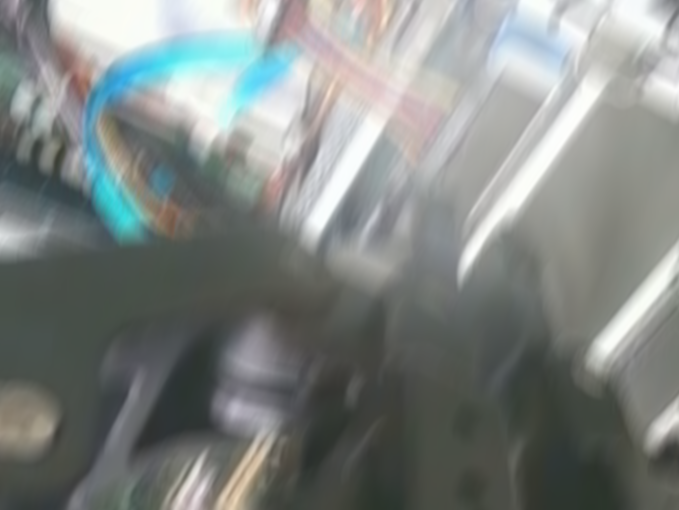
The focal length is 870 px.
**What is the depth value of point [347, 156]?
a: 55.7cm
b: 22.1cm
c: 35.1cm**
b

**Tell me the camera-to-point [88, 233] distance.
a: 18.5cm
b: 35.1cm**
b

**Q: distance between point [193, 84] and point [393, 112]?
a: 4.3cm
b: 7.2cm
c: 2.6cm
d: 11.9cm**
d

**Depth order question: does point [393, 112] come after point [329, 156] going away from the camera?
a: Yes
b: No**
b

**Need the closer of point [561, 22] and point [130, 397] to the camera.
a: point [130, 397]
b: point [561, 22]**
a

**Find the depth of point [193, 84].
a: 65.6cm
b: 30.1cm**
b

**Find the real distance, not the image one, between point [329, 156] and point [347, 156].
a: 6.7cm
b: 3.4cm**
b

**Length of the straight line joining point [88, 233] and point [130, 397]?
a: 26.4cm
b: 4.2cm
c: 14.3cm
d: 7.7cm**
a

